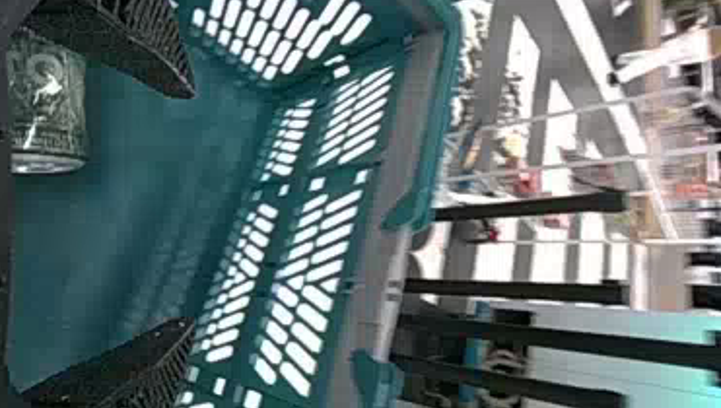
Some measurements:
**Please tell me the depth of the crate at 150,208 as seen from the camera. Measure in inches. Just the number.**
15.1

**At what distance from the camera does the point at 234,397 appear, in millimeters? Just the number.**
305

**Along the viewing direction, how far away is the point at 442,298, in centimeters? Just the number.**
209.0

